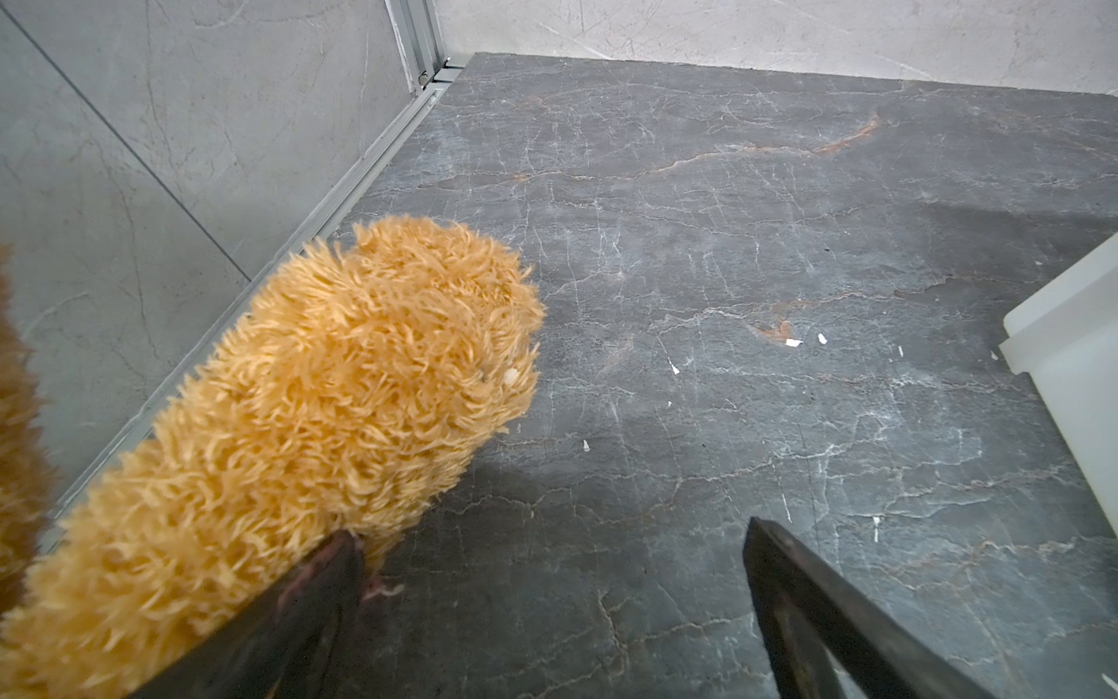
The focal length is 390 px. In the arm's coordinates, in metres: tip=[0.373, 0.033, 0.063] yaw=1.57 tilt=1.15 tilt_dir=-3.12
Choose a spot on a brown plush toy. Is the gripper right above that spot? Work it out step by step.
Brown plush toy: at (339, 387)
Where the gripper would land: (564, 590)
Offset right in the picture ≈ -0.047 m
Offset up in the picture ≈ 0.025 m
Picture right, in the arm's axes = (cos(yaw), sin(yaw)) = (cos(1.57), sin(1.57)) = (0.001, 1.000)
Picture up, in the arm's axes = (-sin(yaw), cos(yaw)) = (-1.000, 0.001)
Move = offset right × picture right + offset up × picture up = -0.047 × (0.001, 1.000) + 0.025 × (-1.000, 0.001) = (-0.025, -0.047) m
Goal = tip + move = (0.373, 0.033) + (-0.025, -0.047) = (0.348, -0.014) m
Distance to move = √((-0.025)² + (-0.047)²) = 0.053 m
Lined up (within 0.02 m)? 0.053 ≥ 0.02, so no
